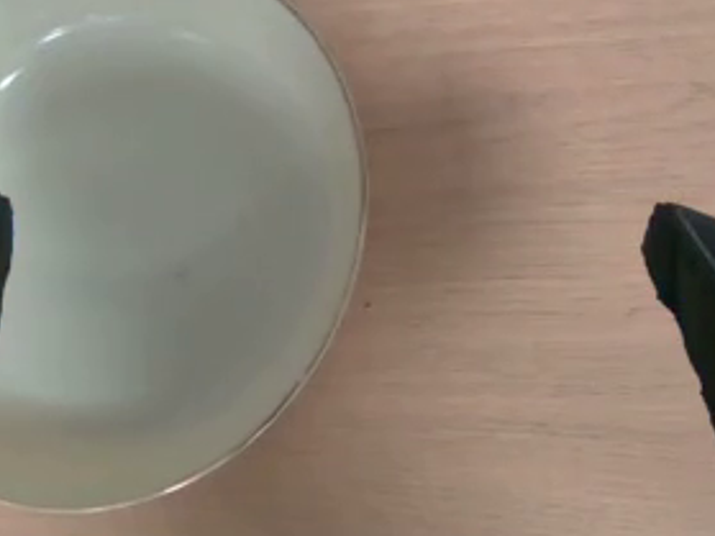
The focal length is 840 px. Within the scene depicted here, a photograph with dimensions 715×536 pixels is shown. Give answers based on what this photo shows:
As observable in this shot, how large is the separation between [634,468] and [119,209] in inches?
5.82

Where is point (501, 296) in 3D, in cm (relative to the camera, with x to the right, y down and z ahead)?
(3.5, 0.7, 21.4)

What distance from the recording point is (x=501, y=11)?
233 mm

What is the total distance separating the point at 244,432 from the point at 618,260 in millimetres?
100

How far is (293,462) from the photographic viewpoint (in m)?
0.210

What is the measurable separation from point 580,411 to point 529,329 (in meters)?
0.022

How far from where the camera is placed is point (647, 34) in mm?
227

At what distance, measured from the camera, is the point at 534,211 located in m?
0.218

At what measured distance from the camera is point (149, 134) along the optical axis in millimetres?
237

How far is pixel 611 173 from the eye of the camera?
218 mm

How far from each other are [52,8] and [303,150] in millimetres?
90

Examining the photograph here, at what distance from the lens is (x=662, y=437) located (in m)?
0.201

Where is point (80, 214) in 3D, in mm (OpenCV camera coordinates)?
(-79, -15, 233)

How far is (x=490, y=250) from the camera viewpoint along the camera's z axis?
0.217m

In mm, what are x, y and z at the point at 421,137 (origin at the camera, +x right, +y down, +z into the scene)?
(16, -35, 227)

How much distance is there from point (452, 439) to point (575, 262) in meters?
0.053

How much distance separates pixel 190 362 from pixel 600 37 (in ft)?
0.454

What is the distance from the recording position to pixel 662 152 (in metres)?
0.218
